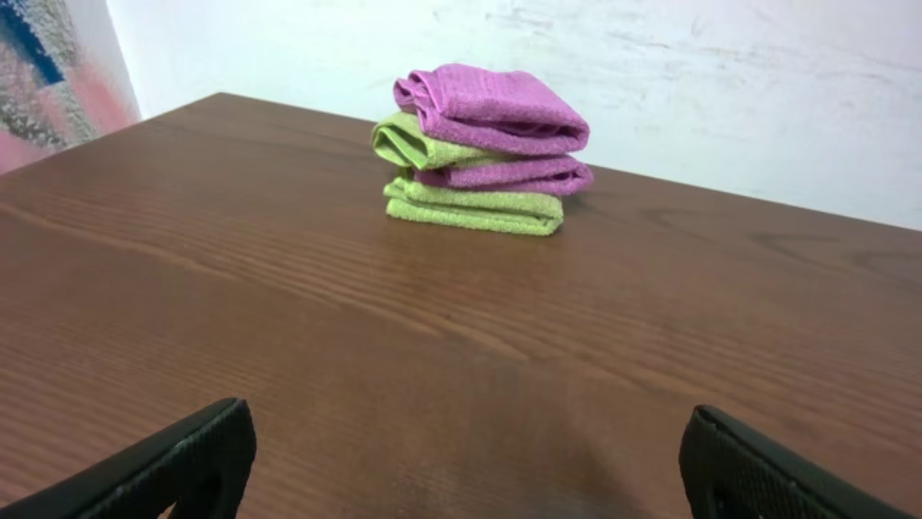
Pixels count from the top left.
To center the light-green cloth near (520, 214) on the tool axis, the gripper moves 2 inches right and 3 inches down.
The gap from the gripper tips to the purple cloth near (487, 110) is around 12 inches.
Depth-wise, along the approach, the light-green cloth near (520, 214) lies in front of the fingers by 13 inches.
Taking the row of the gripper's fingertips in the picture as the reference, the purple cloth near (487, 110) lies above it.
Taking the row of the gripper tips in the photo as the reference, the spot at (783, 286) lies above it.
